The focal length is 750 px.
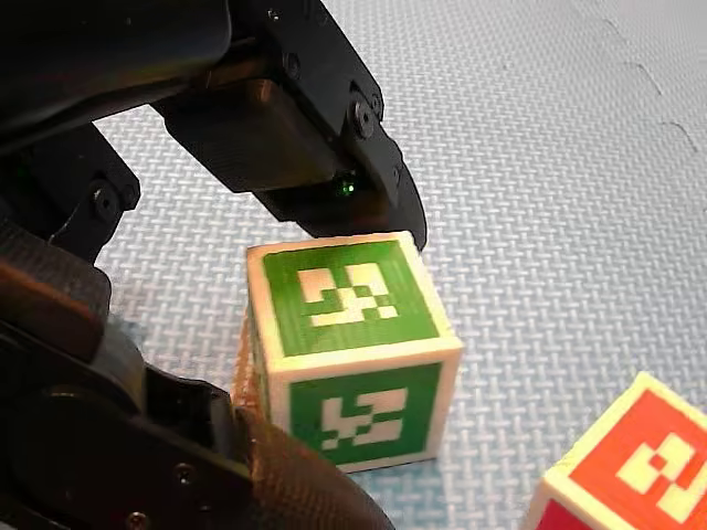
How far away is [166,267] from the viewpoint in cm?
18.9

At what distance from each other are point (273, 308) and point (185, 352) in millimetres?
45

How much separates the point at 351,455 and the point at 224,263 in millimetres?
71

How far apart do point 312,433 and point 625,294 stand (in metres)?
0.102

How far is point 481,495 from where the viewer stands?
13.8 centimetres

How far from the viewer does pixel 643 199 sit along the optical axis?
21.5cm

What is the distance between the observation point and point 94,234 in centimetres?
13.1

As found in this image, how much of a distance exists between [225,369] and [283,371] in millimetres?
46

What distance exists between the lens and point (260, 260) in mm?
138

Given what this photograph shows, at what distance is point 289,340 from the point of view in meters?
0.123

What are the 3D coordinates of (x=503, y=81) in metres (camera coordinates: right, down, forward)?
(0.080, -0.087, 0.274)

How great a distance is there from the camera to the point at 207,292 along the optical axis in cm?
18.2

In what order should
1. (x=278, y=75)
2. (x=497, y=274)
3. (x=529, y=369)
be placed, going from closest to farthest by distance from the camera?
(x=278, y=75), (x=529, y=369), (x=497, y=274)

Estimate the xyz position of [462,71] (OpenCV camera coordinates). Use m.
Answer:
(0.064, -0.092, 0.279)

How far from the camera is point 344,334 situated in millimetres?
124

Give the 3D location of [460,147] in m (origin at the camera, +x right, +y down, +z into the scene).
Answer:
(0.052, -0.050, 0.234)

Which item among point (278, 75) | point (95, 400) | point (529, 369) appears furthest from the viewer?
point (529, 369)

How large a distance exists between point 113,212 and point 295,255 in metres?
0.035

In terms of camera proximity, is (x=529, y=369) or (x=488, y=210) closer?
(x=529, y=369)

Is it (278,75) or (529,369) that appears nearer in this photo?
(278,75)

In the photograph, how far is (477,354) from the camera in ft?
0.545

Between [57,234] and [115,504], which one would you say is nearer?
[115,504]

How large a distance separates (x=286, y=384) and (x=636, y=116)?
214 mm
